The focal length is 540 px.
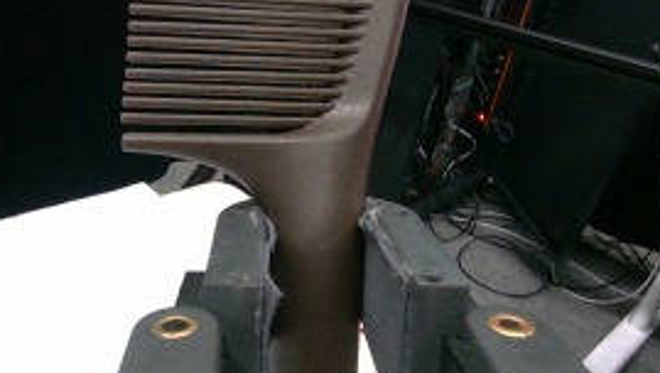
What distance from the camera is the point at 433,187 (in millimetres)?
1864

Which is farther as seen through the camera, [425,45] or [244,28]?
[425,45]

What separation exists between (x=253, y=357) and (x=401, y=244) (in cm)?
3.0

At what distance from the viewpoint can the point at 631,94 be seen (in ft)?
4.62

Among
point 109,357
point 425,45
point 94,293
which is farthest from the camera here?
point 425,45

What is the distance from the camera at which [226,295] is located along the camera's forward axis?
0.07 meters

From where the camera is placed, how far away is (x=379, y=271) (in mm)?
90

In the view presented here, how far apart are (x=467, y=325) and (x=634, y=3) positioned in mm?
1548

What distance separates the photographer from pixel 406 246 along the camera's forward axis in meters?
0.09

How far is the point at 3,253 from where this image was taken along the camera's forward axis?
0.37 meters

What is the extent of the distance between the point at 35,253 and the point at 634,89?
914 millimetres

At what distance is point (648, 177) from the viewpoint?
1619mm

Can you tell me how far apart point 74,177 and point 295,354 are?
2.002ft

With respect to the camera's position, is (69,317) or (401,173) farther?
(401,173)

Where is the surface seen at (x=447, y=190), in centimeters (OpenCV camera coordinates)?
(39.5, 1.5, 188.2)

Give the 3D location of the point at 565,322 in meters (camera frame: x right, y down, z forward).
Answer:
(0.638, 0.375, 1.519)

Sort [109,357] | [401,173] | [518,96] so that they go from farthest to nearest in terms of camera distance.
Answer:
[518,96] > [401,173] > [109,357]

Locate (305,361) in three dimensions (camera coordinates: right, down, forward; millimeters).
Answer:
(-5, 33, 99)

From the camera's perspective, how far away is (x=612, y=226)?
5.779 feet

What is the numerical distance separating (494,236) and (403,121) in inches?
21.66

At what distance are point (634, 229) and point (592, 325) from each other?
368mm

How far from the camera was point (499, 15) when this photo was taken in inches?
71.16

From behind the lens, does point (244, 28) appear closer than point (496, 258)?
Yes
